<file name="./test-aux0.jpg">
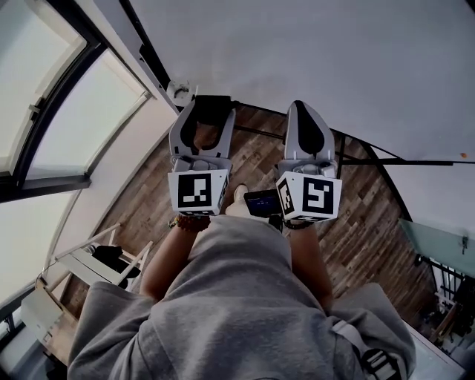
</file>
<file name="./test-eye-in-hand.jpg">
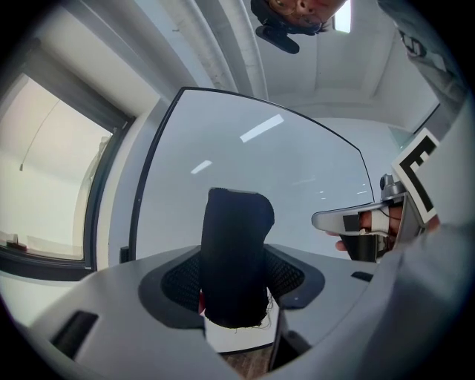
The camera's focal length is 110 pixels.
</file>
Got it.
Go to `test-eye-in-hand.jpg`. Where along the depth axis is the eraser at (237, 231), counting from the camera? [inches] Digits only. 3.7
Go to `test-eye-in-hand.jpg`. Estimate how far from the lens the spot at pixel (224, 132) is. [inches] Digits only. 12.0
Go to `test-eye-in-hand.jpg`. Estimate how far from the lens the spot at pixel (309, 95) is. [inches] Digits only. 56.2
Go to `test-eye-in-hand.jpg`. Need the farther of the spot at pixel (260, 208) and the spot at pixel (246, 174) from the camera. spot at pixel (246, 174)
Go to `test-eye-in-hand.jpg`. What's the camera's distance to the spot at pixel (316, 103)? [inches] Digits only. 54.3
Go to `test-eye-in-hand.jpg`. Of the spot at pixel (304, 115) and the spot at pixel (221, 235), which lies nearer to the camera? spot at pixel (221, 235)
